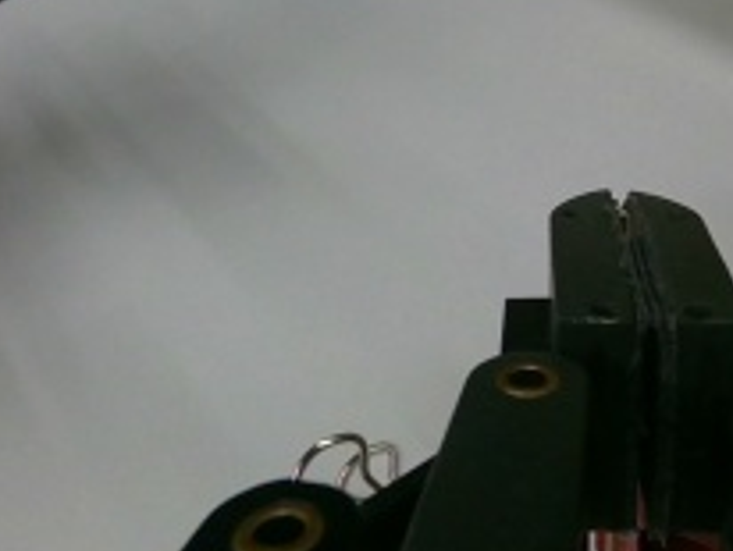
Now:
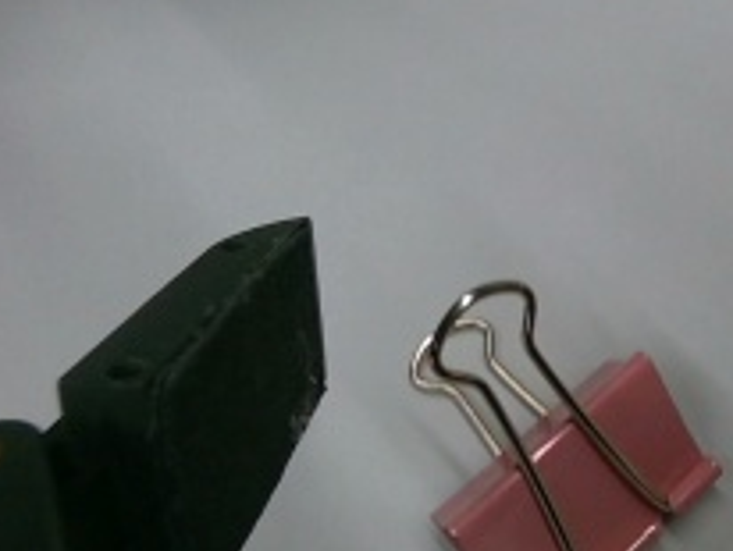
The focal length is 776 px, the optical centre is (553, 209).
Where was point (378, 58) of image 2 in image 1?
[324, 236]
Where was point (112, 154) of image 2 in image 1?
[135, 344]
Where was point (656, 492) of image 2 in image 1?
out of view
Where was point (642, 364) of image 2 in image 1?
hidden
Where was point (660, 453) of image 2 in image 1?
hidden
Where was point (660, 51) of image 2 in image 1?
[540, 196]
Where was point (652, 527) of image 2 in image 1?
out of view
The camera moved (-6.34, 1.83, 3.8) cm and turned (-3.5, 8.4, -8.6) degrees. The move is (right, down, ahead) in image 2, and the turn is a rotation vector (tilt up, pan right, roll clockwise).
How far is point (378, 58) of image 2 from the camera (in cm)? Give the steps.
Match in image 1: (324, 236)
Lens distortion: small
With the camera's turn undone = (324, 236) rotated by (3.5, -8.4, 8.6) degrees = (196, 143)
Shift in x = 196 - 378 = -182 px
Pixels from centre = 196 - 553 = -357 px
Depth = (focal length * move right - pixels from centre * move ahead) / shift = (776 * (-6.34) - (-357) * 3.8) / (-182) = (-4919.84 - (-1356.6)) / (-182) = -3563.24 / (-182) = 19.6 cm
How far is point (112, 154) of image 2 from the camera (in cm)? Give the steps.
Match in image 1: (135, 344)
Lens distortion: small
With the camera's turn undone = (135, 344) rotated by (3.5, -8.4, 8.6) degrees = (-36, 228)
Shift in x = -36 - 112 = -148 px
Pixels from centre = -36 - 553 = -589 px
Depth = (focal length * move right - pixels from centre * move ahead) / shift = (776 * (-6.34) - (-589) * 3.8) / (-148) = (-4919.84 - (-2238.2)) / (-148) = -2681.64 / (-148) = 18.1 cm
